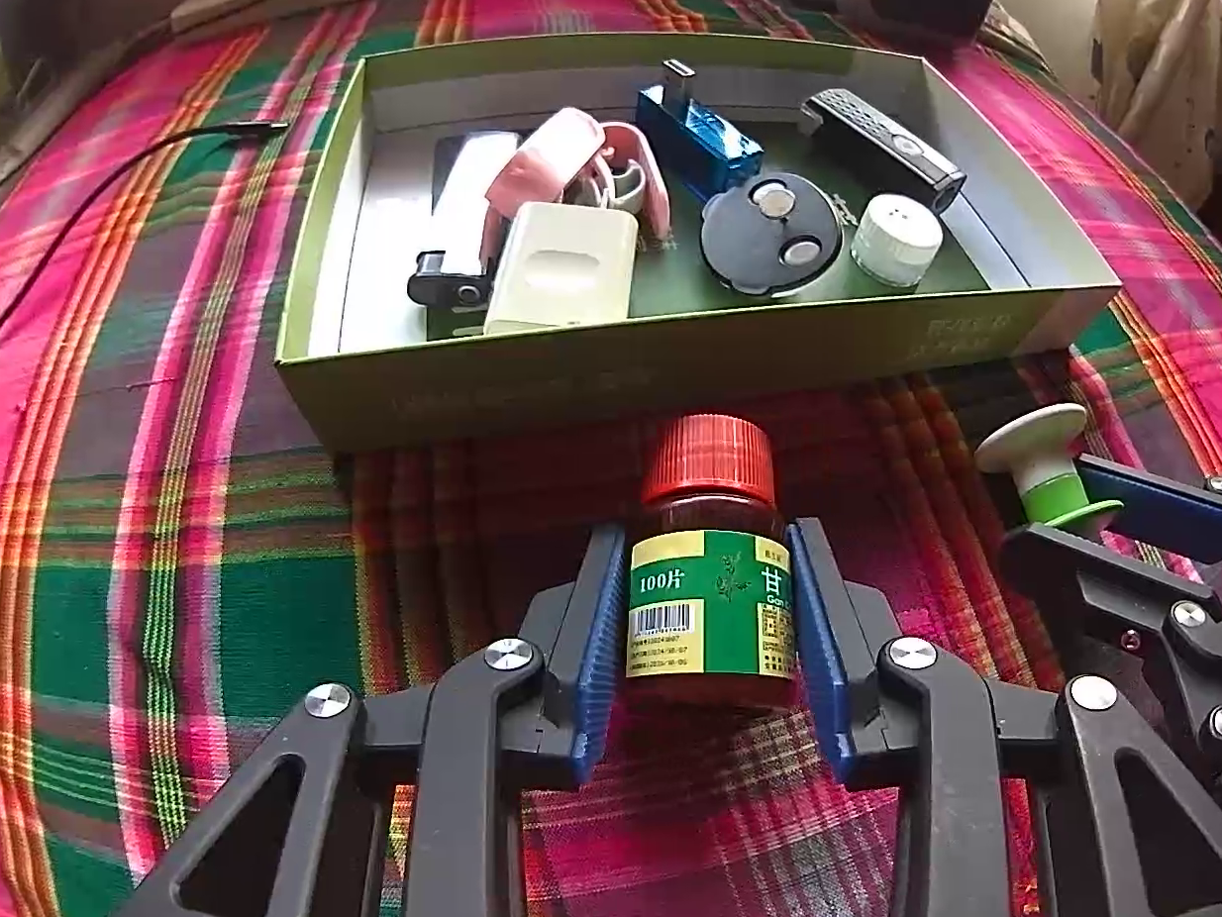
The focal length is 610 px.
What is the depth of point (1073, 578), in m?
0.11
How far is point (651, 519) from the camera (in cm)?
11.2
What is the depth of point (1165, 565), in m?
0.15
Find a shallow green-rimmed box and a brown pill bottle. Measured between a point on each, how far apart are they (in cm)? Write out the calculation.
Shallow green-rimmed box: pixel (365, 379), depth ≈ 10.8 cm
Brown pill bottle: pixel (712, 566), depth ≈ 9.9 cm
Difference across the image ≈ 7.5 cm
Depth difference = 10.8 − 9.9 = 0.9 cm
Total distance = √(difference across the image² + depth difference²) = √(7.5² + 0.9²) = 7.6 cm
